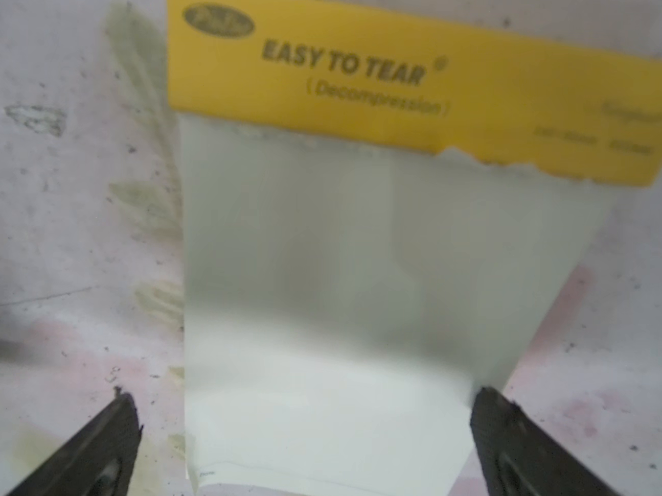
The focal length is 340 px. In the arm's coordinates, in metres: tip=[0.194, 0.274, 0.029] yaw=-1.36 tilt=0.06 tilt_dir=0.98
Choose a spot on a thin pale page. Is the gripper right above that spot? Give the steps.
Thin pale page: pixel (318, 409)
Going straight down, the gripper lands at: (304, 385)
Gap right in the image ≈ 0.005 m
Gap up in the image ≈ -0.010 m
Image right, in the arm's axes = (cos(yaw), sin(yaw)) = (cos(-1.36), sin(-1.36)) = (0.209, -0.978)
Image up, in the arm's axes = (-sin(yaw), cos(yaw)) = (0.978, 0.209)
Move = gap right * image right + gap up * image up = 0.005 * (0.209, -0.978) + (-0.010) * (0.978, 0.209) = (-0.009, -0.007) m
Goal = tip + move = (0.194, 0.274) + (-0.009, -0.007) = (0.185, 0.267) m
Distance to move = sqrt((-0.009)^2 + (-0.007)^2) = 0.011 m
Lined up (within 0.02 m)? 0.011 < 0.02, so yes
